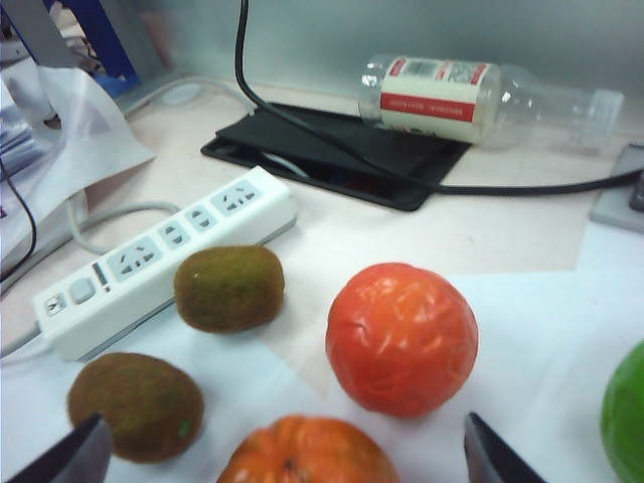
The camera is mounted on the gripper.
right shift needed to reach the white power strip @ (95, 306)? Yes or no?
no
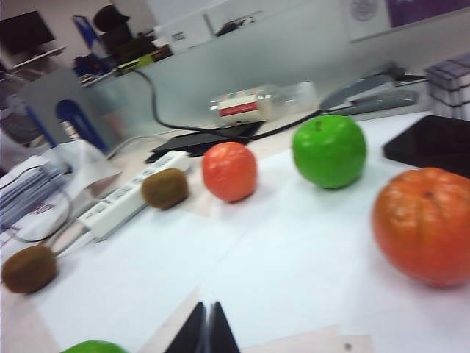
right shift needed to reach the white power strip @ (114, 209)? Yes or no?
no
